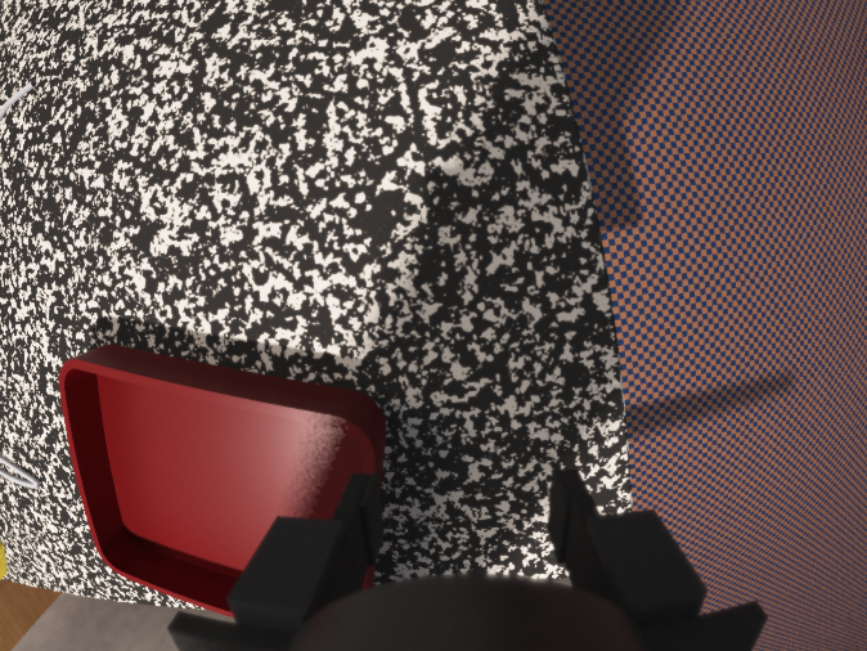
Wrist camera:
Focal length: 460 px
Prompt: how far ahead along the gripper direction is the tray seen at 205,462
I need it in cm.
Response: Approx. 9.6 centimetres

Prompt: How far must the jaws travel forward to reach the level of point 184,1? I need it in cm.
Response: Approx. 9.0 centimetres

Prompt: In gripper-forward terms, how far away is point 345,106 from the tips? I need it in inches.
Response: Approx. 3.6 inches

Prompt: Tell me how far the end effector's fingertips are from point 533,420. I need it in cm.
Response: Approx. 10.4 centimetres

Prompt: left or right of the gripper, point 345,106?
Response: Left

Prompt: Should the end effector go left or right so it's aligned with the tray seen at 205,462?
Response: Left

